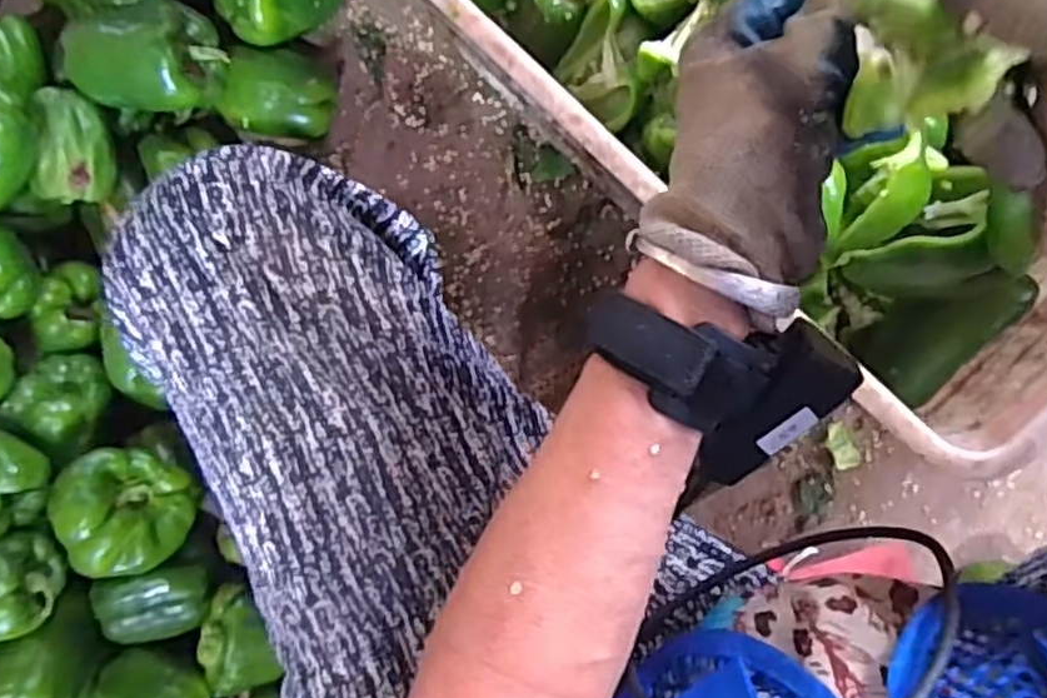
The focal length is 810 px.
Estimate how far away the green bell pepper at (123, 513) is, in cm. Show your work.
Opposite edges: (46, 510), (199, 510)
True size ~ 12.8 cm
Size in the image = 199 - 46 = 153 px
Distance = focal length * true size / size in the image = 810 * 12.8 / 153 = 67.8 cm
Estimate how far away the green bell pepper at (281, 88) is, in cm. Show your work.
Opposite edges: (210, 93), (338, 93)
True size ~ 11.7 cm
Size in the image = 338 - 210 = 128 px
Distance = focal length * true size / size in the image = 810 * 11.7 / 128 = 74.0 cm
